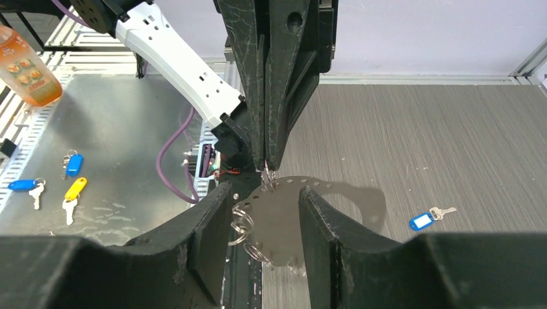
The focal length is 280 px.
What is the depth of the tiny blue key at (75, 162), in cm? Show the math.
True span ~ 4.6 cm
Endpoints: (70, 176), (78, 154)
Span in the image = sqrt((78 - 70)**2 + (176 - 154)**2) = 23 px
Depth = focal length * true span / span in the image = 280 * 4.6 / 23 = 56.0 cm
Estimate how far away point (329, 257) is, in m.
0.071
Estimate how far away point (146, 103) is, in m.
0.640
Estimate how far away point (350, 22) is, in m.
0.648
